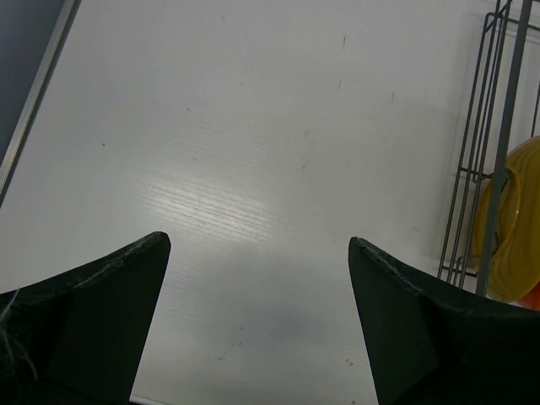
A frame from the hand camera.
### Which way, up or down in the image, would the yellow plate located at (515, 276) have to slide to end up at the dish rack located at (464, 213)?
up

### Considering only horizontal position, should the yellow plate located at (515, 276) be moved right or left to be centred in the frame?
left

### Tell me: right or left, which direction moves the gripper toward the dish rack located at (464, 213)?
right

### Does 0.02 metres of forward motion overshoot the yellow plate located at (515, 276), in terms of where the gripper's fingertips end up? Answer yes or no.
no

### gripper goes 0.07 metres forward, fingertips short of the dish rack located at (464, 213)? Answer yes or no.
yes

